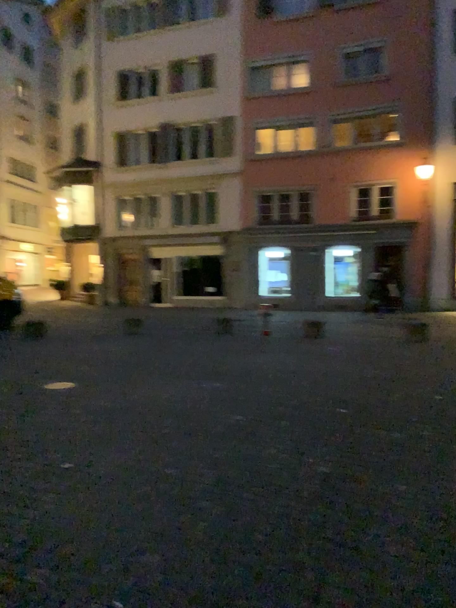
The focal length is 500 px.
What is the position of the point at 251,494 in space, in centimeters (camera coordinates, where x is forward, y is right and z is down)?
(296, 15, 116)

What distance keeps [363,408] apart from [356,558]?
238cm

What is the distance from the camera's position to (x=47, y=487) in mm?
3092

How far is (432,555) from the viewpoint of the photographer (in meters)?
2.27

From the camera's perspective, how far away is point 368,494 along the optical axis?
115 inches

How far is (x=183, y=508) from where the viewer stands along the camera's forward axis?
9.15ft

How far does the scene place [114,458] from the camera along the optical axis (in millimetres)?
3529

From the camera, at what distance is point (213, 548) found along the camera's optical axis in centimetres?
239

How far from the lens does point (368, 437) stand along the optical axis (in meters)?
3.86

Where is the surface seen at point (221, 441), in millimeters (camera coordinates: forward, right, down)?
(3840, -47, 1102)

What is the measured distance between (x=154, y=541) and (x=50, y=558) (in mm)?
483

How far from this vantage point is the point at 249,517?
106 inches

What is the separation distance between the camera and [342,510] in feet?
8.98

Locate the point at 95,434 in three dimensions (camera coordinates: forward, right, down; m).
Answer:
(4.03, -1.06, 1.10)
